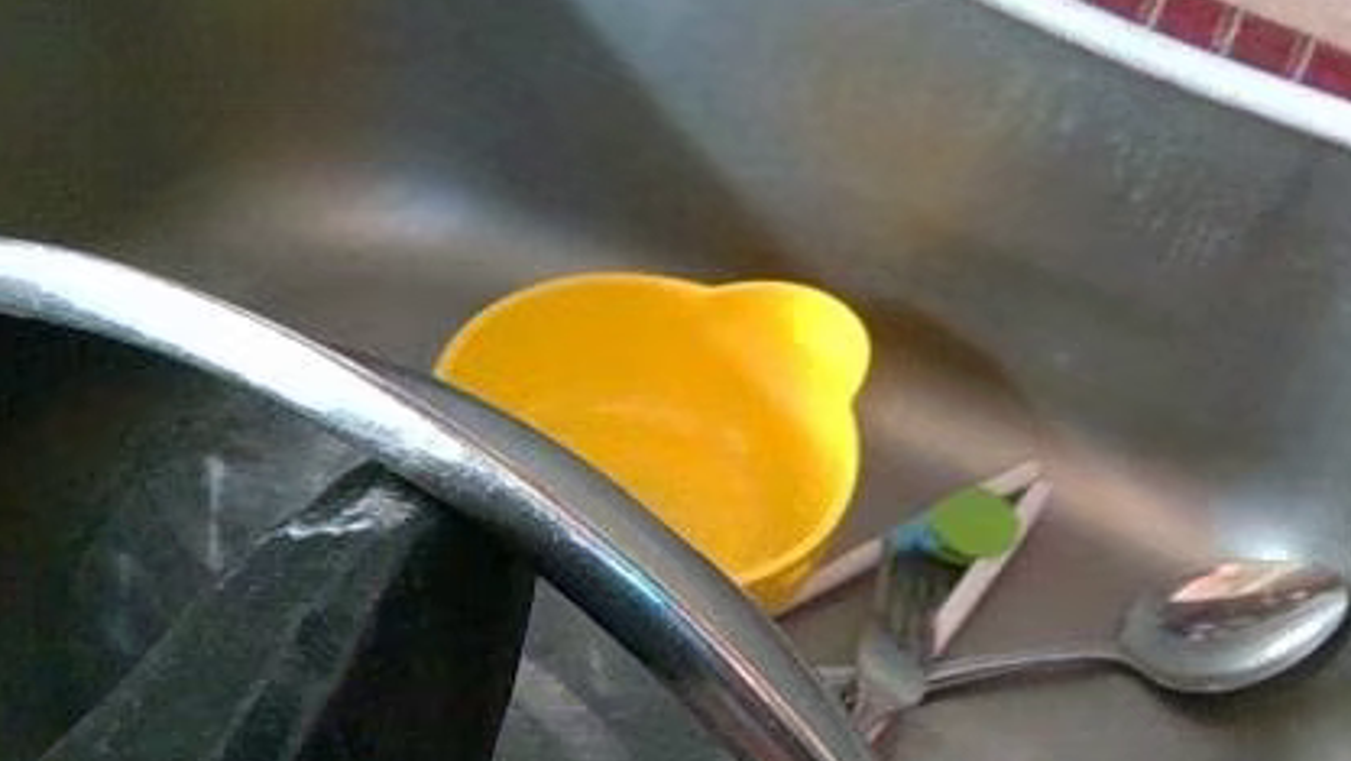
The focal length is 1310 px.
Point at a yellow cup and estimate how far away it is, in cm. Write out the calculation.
Position in the image: (669, 406)
Opposite edges: (552, 279), (856, 488)
Apparent size = sqrt((856 - 552)^2 + (488 - 279)^2) = 369 px
Real size ≈ 9.2 cm
Depth = focal length * real size / apparent size = 1310 * 9.2 / 369 = 32.7 cm
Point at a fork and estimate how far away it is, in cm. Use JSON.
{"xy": [892, 616], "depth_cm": 34.3}
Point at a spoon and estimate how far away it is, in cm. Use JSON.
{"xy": [1219, 616], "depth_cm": 35.1}
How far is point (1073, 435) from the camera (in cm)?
37.5
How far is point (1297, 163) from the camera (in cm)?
30.7
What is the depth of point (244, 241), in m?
0.36
